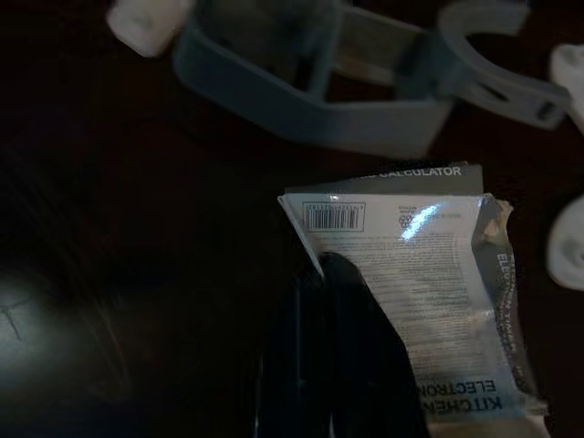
[request] To stack the printed plastic wrapper on top of the barcode, which way across the picture must the printed plastic wrapper be moved, left or right?
A: right B: left
[reply] B
[request] Suppose the printed plastic wrapper is to be moved into the barcode's column of the photo. Is the needed shift toward the left?
A: no B: yes
[reply] B
